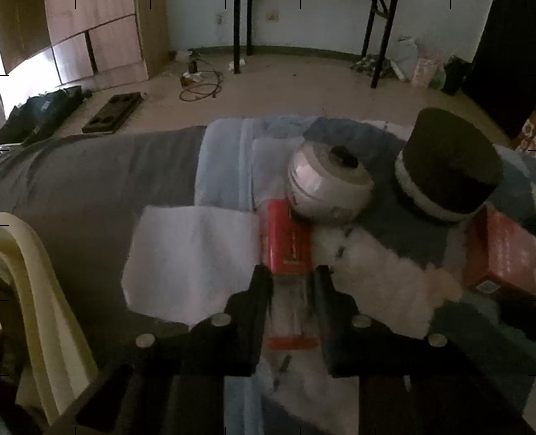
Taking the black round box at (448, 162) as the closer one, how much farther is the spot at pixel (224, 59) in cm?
131.7 centimetres
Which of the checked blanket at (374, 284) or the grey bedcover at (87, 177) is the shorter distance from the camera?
the checked blanket
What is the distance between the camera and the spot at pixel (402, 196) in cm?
14.9 centimetres
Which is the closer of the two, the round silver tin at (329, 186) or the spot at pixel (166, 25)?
the round silver tin at (329, 186)
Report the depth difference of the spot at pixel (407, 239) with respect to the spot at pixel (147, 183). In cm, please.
-3.4 centimetres
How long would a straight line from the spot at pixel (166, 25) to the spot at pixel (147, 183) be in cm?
180.3 centimetres
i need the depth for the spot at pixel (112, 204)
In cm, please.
16.1 centimetres
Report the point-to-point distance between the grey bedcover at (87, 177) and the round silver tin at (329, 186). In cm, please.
19.5 centimetres
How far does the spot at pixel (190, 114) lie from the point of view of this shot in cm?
102.5 centimetres
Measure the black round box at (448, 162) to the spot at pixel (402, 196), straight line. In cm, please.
5.3 centimetres
